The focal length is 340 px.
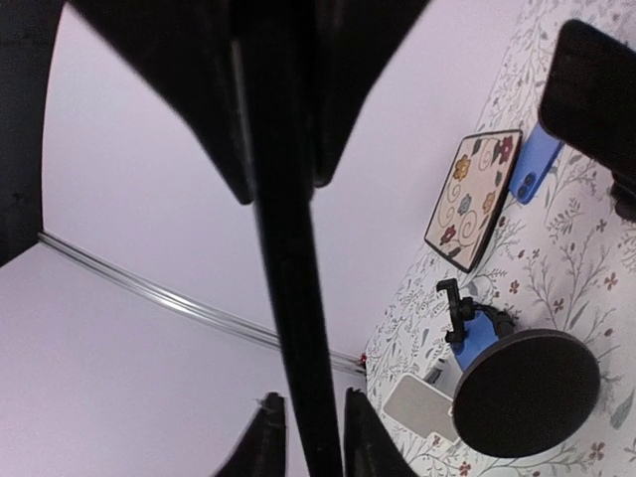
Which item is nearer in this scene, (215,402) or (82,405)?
(82,405)

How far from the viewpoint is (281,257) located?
45 mm

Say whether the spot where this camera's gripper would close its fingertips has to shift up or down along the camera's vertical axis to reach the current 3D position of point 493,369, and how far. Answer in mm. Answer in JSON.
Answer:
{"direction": "down", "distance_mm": 37}

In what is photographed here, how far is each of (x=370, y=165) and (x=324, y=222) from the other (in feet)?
0.48

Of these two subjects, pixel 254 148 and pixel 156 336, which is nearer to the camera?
pixel 254 148

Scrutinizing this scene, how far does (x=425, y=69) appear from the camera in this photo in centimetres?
54.3

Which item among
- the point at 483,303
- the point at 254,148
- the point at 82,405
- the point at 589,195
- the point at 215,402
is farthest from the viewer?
the point at 215,402

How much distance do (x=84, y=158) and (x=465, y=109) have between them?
2.751 feet

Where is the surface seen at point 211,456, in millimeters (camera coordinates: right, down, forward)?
(-180, 385, 482)

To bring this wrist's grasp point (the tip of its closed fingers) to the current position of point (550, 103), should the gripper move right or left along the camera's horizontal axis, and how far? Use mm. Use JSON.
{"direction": "right", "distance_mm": 116}

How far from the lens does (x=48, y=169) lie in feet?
2.27

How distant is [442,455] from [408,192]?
0.47 metres

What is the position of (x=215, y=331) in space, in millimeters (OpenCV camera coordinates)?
(-237, 231, 759)

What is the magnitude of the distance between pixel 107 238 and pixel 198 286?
0.27m

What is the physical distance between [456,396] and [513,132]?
14.35 inches

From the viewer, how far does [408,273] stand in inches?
27.11

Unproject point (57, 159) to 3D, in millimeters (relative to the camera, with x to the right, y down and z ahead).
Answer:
(-656, -189, 678)

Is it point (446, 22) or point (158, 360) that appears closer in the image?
point (446, 22)

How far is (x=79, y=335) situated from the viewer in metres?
0.58

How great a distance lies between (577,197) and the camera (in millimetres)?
267

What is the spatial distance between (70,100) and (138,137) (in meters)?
0.23

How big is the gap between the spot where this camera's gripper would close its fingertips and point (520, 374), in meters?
0.17

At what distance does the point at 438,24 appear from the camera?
507mm

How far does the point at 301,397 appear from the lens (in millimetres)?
54

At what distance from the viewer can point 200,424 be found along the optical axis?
531mm

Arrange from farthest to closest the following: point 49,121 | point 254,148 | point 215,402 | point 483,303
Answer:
1. point 49,121
2. point 215,402
3. point 483,303
4. point 254,148

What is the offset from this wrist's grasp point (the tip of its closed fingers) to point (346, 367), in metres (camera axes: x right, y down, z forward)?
(0.076, 0.275, 0.693)
